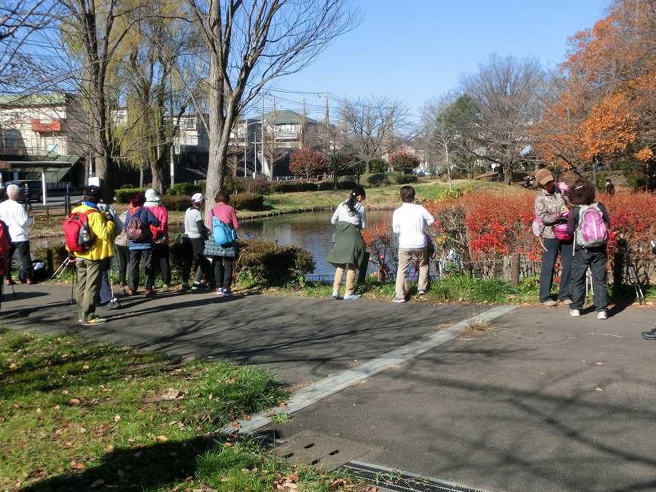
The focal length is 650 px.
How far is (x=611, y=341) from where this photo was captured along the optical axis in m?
6.57

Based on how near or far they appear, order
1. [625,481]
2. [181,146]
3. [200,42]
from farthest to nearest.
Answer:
[181,146], [200,42], [625,481]

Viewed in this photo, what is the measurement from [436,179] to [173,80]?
44827 mm

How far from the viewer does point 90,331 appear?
8.31 m

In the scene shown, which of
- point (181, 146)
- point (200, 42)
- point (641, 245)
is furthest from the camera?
point (181, 146)

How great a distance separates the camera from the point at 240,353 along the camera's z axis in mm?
6965

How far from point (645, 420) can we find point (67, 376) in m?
5.04

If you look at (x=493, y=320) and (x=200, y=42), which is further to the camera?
(x=200, y=42)

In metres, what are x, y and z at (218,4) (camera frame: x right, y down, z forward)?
(-2.06, -4.54, 12.10)

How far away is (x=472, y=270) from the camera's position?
422 inches

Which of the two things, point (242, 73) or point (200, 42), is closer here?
point (242, 73)

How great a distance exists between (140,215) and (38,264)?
4.01m

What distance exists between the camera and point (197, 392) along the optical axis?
557 centimetres

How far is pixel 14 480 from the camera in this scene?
413cm

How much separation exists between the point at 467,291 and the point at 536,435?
4954 millimetres

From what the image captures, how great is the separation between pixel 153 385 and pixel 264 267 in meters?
5.92

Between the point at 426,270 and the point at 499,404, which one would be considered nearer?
the point at 499,404

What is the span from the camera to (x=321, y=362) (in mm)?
6404

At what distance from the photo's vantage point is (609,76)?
24.8 meters

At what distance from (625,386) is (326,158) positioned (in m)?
64.1

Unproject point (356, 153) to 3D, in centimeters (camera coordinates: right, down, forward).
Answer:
(305, -978, 6803)

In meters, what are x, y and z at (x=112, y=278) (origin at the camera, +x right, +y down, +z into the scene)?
(-4.25, 0.63, 12.84)

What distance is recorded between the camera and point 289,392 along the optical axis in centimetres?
555
